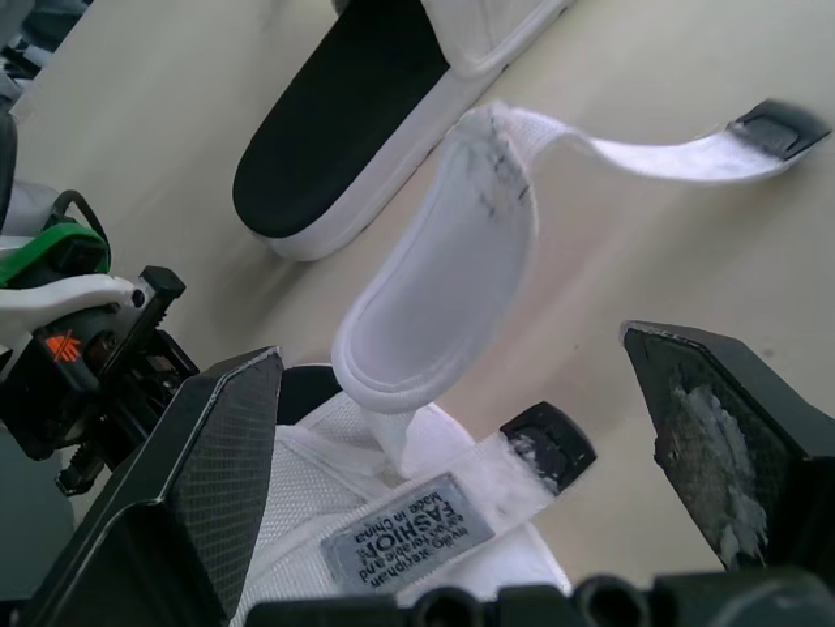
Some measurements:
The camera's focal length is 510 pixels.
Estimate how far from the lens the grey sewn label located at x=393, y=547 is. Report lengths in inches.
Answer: 5.1 in.
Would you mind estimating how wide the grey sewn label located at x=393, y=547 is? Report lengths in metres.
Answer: 0.019 m.
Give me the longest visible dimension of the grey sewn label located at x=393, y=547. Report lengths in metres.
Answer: 0.041 m.
